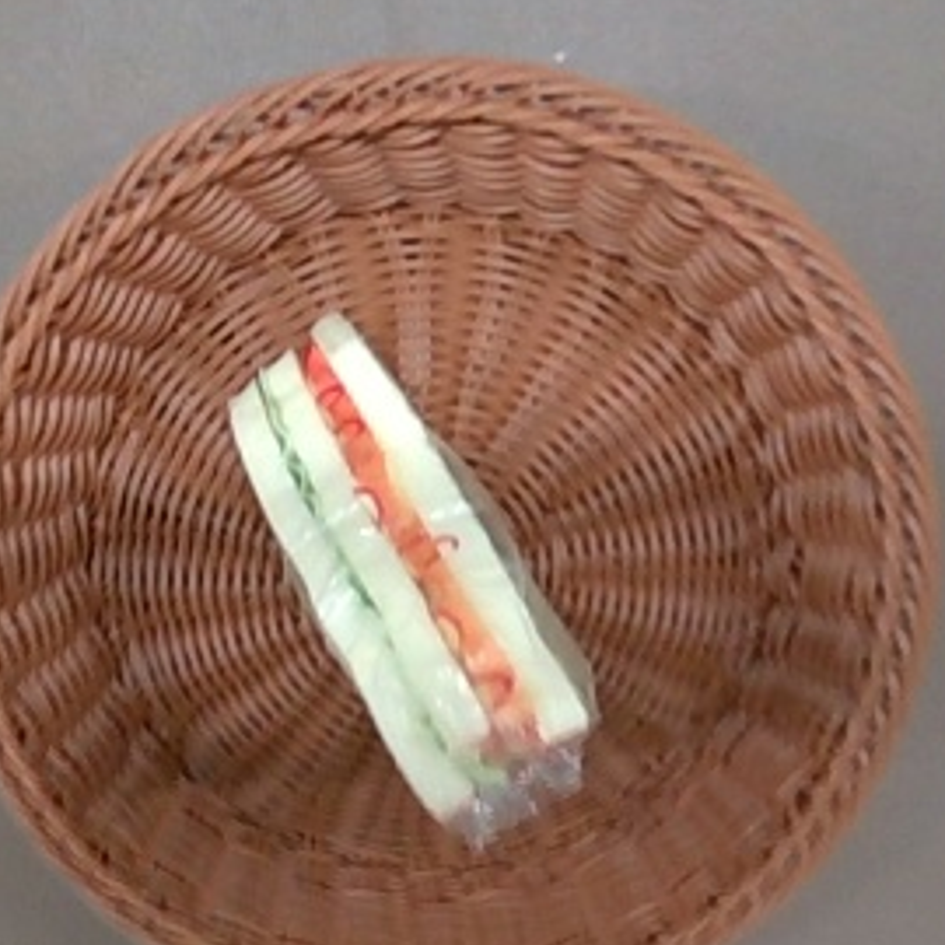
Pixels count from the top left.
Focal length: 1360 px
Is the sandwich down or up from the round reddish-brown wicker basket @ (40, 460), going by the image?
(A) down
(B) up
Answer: (A)
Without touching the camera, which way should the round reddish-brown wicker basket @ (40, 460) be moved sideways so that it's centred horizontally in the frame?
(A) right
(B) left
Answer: (A)
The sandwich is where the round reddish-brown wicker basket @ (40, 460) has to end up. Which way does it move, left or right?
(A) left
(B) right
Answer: (B)
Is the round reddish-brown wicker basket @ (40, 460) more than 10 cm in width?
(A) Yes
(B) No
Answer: (A)
